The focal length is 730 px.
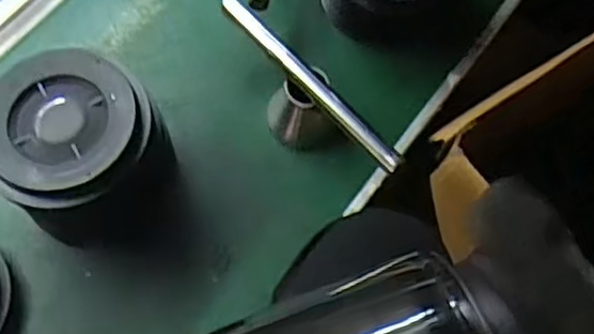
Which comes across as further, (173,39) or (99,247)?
(173,39)

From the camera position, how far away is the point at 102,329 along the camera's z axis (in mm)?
562

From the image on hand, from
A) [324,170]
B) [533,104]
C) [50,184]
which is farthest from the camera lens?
[533,104]

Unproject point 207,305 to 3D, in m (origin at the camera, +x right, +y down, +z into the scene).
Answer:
(-0.070, 0.108, 0.574)

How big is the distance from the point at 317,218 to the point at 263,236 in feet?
0.155

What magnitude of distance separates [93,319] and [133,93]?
17.9 cm

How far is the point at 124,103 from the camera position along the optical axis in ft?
1.709

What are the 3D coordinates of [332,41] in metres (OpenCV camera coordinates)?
(0.033, -0.115, 0.669)

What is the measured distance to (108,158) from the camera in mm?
507

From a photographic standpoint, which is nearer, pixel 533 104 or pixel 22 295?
pixel 22 295

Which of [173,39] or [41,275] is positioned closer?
[41,275]

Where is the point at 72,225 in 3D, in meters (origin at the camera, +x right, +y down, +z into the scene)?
(-0.179, 0.046, 0.588)

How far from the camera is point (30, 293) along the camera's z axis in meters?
0.569

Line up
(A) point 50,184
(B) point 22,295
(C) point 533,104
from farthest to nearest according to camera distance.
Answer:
(C) point 533,104
(B) point 22,295
(A) point 50,184

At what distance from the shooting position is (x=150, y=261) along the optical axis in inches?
23.12

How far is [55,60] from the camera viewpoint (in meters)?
0.532

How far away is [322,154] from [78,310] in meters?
0.235

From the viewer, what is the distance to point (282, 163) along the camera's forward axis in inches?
24.77

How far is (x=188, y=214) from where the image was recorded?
0.605 m

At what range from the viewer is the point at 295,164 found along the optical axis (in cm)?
63.0

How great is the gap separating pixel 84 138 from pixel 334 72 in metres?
0.238

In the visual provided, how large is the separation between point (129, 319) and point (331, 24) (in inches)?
12.48

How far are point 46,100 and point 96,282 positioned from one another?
0.149 metres
